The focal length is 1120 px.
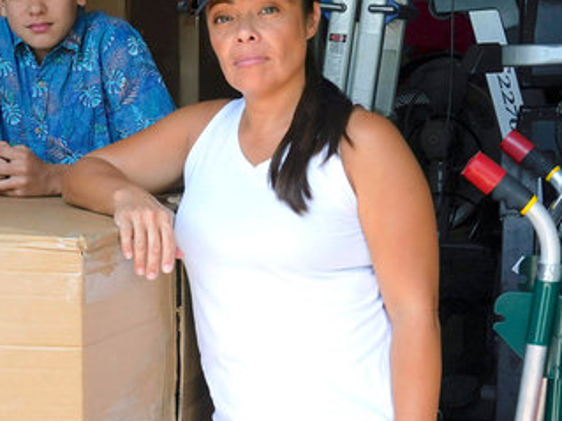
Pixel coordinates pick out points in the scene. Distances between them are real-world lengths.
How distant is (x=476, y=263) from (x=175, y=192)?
1259 millimetres

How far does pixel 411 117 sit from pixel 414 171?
2.78 meters

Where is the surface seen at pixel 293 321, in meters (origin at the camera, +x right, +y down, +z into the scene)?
(0.02, 0.16, 1.59)

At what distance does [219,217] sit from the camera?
163cm

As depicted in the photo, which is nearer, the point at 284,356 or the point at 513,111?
the point at 284,356

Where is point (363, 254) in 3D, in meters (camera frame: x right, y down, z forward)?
(0.12, 0.06, 1.60)

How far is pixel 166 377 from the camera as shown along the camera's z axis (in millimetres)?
1771

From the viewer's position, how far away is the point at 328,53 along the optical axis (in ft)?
7.50

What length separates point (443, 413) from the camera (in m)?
2.95

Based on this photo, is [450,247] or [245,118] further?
[450,247]

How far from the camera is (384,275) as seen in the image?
5.21 feet

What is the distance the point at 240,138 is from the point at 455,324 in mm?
1646

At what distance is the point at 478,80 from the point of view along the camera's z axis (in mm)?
3667

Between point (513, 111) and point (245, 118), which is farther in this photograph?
point (513, 111)

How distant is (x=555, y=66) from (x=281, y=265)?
1039 millimetres

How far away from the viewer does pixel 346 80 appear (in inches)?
89.7

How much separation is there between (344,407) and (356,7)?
942 millimetres

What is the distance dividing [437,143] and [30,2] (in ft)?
6.90

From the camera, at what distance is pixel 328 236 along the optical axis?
157cm

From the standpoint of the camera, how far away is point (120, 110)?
224cm

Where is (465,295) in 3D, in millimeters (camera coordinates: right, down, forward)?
(488, 228, 3042)
